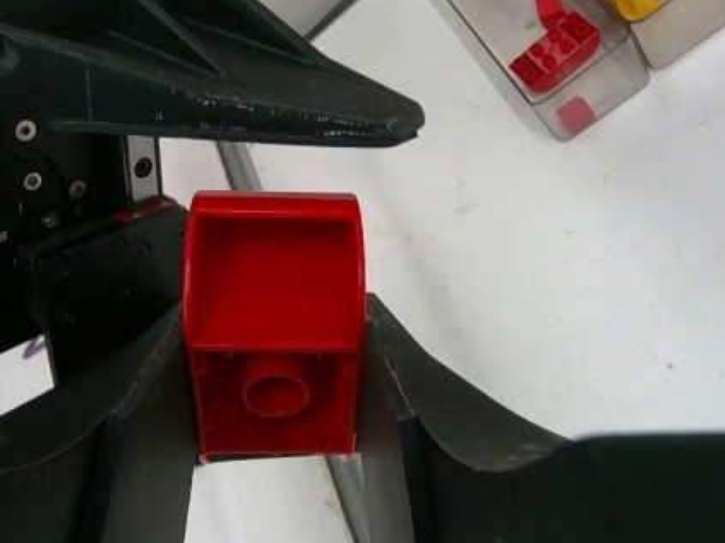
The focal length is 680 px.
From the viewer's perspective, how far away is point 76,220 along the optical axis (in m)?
0.184

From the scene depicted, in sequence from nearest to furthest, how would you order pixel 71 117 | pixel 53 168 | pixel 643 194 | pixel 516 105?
pixel 71 117
pixel 53 168
pixel 643 194
pixel 516 105

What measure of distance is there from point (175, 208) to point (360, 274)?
95mm

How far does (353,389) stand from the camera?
128mm

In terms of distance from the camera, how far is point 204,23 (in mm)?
155

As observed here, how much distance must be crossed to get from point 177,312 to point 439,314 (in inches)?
15.84

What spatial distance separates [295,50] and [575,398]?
365 mm

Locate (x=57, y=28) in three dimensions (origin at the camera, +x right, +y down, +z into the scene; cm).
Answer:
(-6.7, -5.3, 14.0)

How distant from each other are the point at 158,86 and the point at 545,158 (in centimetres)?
43.0

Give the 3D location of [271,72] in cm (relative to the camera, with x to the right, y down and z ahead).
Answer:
(-1.8, -4.0, 13.3)

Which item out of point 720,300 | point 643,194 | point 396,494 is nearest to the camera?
point 396,494

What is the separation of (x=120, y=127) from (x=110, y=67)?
1.1 cm

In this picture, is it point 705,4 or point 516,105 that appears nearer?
point 705,4

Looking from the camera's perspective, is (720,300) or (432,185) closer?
(720,300)

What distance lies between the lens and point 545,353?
1.534 ft

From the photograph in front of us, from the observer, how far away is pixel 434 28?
0.611m

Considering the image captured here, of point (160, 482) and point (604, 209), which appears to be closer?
point (160, 482)

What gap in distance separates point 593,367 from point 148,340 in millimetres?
386

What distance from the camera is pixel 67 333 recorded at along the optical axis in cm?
18.3

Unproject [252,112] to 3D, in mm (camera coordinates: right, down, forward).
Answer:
(-20, -29, 122)

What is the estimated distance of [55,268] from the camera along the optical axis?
173mm

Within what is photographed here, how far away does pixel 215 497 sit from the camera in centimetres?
58.4

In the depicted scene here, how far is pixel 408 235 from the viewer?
55.9 centimetres
